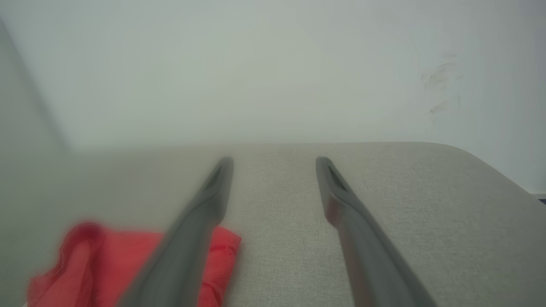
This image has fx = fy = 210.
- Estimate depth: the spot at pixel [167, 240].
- 0.063 m
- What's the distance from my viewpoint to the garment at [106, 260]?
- 0.206 m
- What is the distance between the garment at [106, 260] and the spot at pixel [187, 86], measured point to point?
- 0.581 m
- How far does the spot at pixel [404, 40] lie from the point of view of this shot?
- 0.524 m
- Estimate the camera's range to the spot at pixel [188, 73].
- 0.658 m
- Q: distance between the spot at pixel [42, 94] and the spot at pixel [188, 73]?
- 0.678 m
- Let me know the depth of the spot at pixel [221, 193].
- 0.085 m
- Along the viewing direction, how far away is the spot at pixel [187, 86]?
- 0.677 m
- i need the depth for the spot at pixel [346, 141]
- 0.672 m
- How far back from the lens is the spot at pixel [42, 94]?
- 0.790 m
